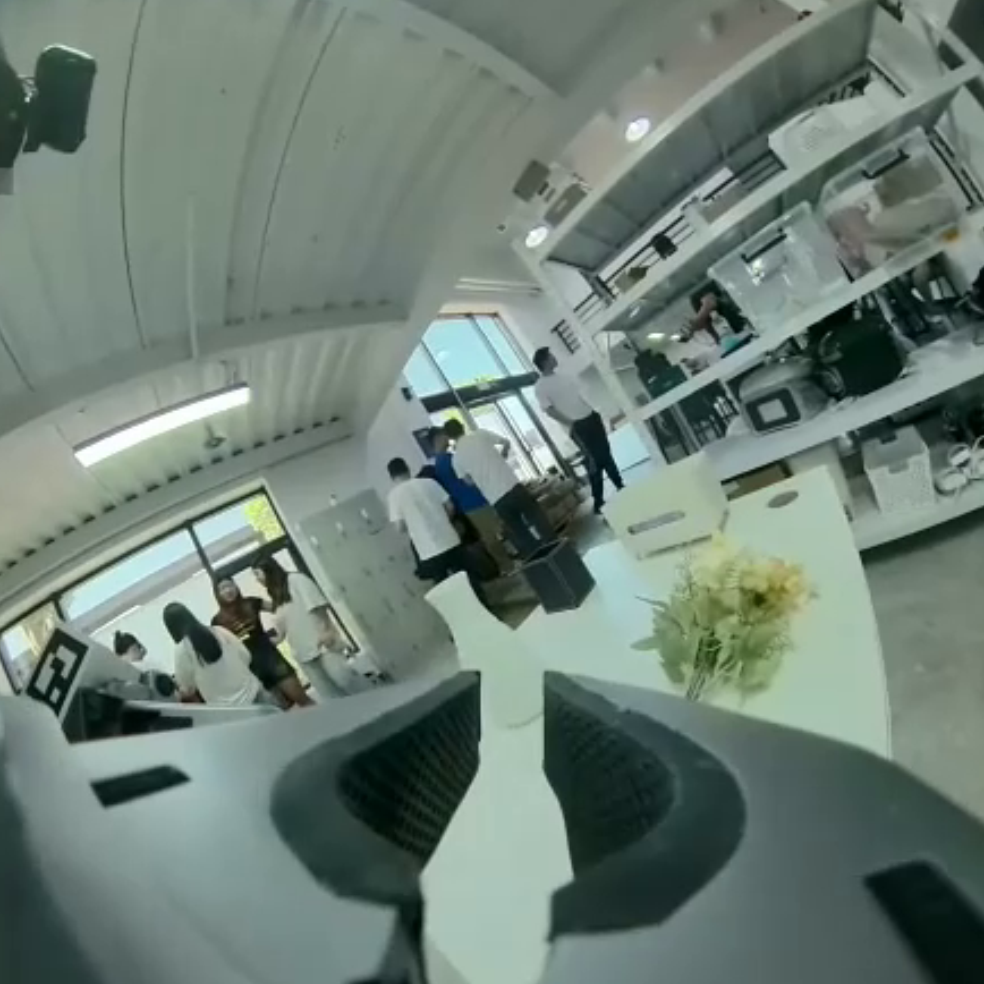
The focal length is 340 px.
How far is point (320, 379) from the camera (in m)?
2.822
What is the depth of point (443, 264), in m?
2.135
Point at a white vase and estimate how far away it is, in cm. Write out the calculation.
Position in the image: (490, 649)
Edge pixels: (461, 662), (515, 637)
Apparent size = sqrt((515 - 461)^2 + (662 - 637)^2) = 60 px
Physical size ≈ 7.1 cm
Depth = focal length * physical size / apparent size = 340 * 7.1 / 60 = 40.2 cm
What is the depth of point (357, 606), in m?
3.027
